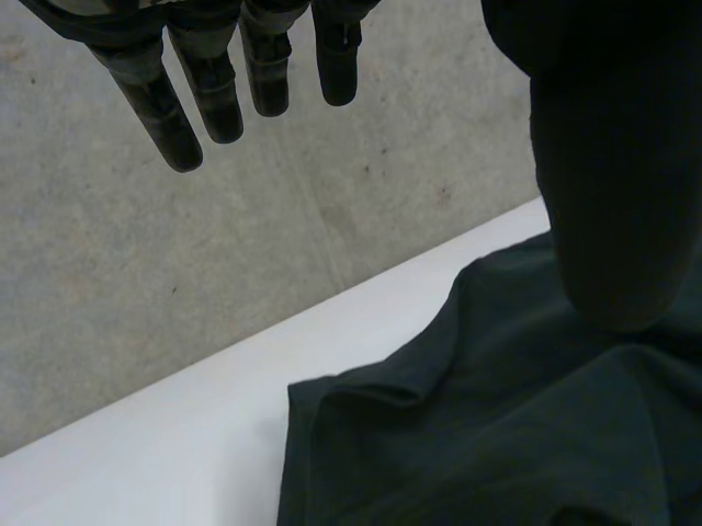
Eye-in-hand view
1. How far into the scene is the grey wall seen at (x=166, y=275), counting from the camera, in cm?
54.4 centimetres
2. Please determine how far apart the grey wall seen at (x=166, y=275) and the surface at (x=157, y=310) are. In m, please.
0.046 metres
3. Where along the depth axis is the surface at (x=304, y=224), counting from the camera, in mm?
605 millimetres
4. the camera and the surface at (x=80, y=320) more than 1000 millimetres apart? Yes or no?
no
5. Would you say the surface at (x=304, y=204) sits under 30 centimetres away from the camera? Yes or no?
no
